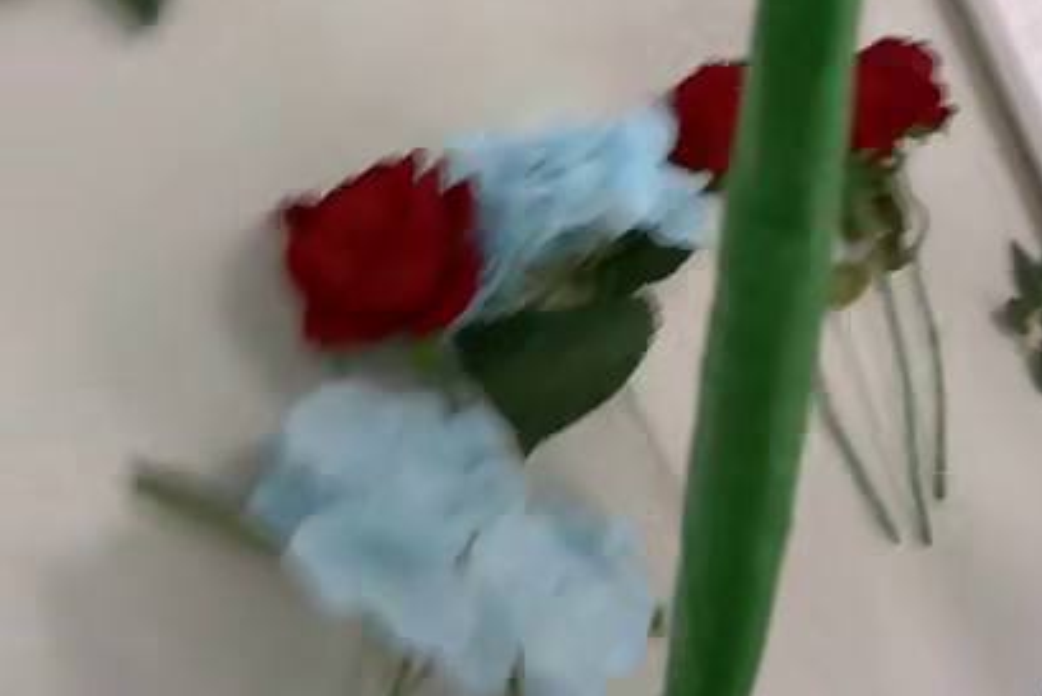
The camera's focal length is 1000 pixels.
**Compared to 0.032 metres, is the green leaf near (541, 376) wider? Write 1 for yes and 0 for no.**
1

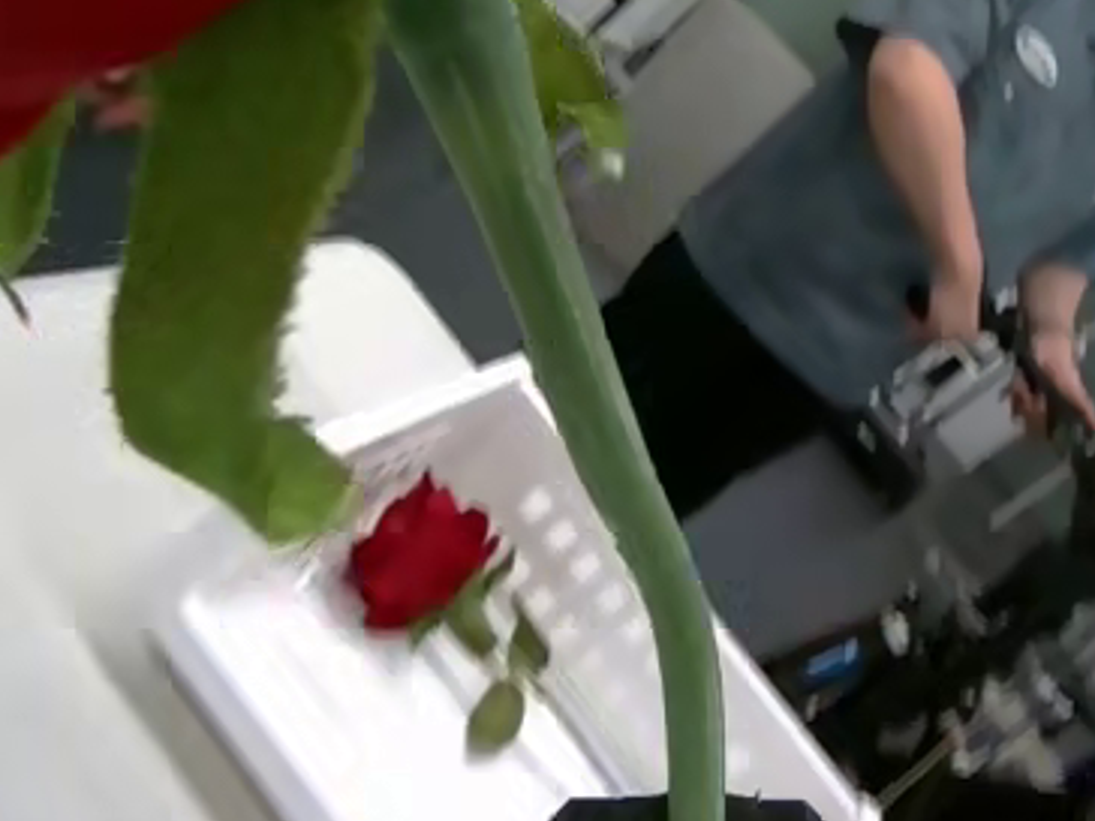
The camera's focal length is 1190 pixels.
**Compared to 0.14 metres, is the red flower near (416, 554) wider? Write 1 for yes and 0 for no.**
0

